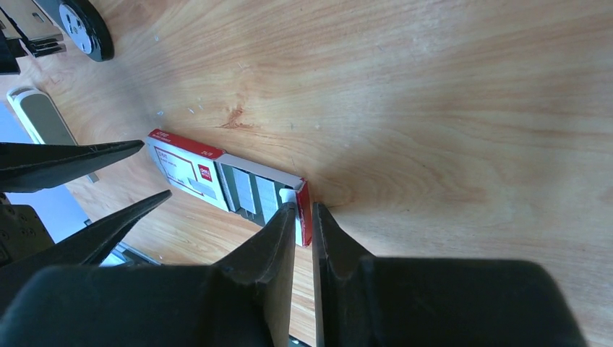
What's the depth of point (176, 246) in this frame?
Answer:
Somewhere near 0.341 m.
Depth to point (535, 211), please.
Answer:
0.091 m.
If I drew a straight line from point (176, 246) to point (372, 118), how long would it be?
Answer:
It comes to 0.303 m.
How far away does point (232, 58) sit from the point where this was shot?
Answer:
0.134 m from the camera.
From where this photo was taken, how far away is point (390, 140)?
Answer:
0.108 m, roughly.
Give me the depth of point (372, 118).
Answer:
0.107 m or so.
